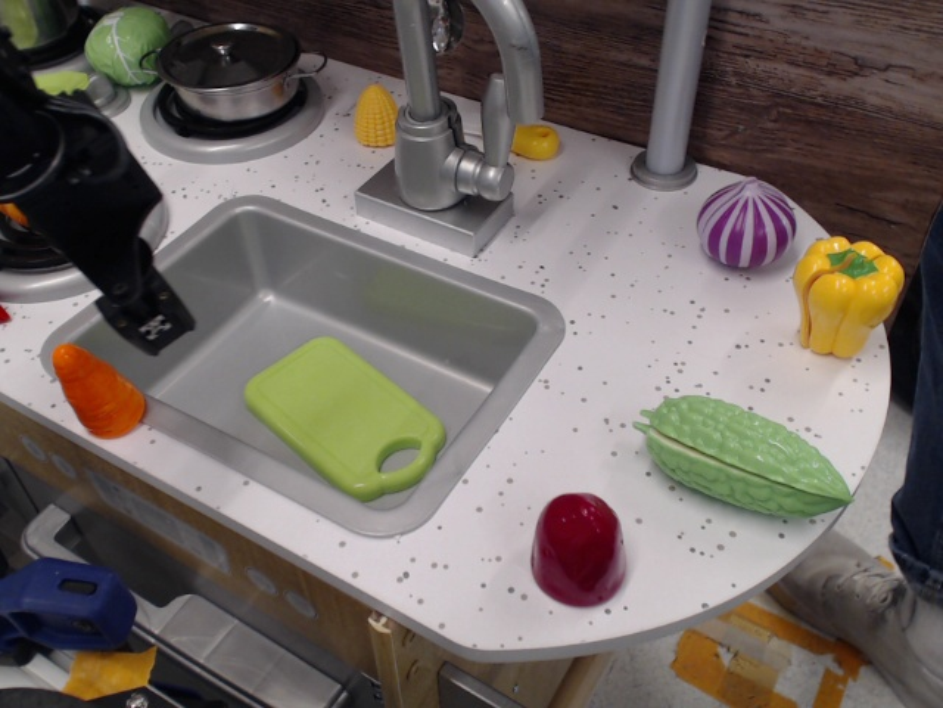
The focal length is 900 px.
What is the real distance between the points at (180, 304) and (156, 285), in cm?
1.9
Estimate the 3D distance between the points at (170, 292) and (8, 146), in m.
0.085
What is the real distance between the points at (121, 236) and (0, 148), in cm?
5.9
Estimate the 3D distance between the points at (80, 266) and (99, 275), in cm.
1.0
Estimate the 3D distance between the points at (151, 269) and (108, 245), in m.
0.019
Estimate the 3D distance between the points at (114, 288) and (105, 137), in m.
0.058
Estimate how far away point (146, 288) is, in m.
0.366
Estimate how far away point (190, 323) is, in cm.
40.3
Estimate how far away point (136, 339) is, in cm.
38.2
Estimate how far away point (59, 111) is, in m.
0.336
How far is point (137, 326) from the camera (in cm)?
37.7
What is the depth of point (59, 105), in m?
0.337
